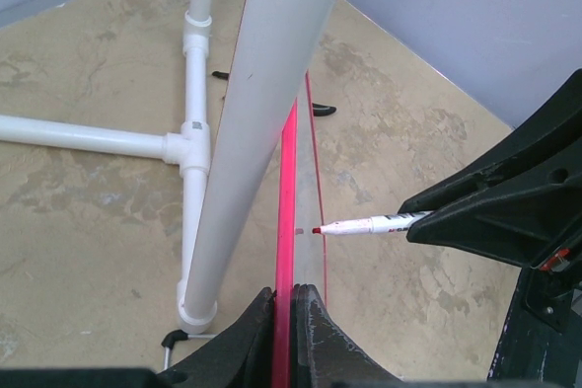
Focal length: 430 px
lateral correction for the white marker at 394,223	Right
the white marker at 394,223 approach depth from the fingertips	0.07 metres
